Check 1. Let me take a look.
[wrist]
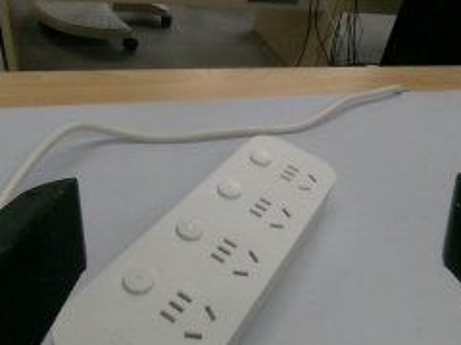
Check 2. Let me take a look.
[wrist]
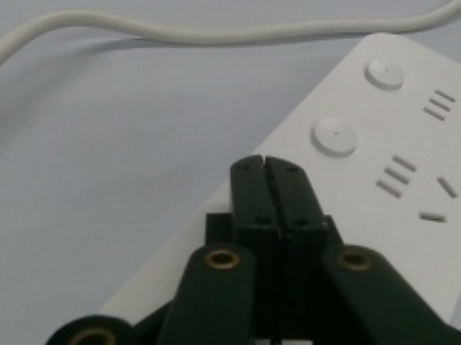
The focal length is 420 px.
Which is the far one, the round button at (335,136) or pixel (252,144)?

pixel (252,144)

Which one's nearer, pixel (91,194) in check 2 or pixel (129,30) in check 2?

pixel (91,194) in check 2

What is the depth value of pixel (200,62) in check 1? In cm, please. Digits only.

179.5

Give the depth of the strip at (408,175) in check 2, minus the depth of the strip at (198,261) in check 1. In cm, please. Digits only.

-8.2

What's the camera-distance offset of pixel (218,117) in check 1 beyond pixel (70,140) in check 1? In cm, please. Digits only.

6.2

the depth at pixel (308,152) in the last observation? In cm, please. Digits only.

13.0

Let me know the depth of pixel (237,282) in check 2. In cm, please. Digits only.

6.4

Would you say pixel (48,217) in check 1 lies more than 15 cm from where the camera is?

no

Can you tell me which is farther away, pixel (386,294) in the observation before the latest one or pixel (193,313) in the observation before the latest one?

pixel (386,294) in the observation before the latest one

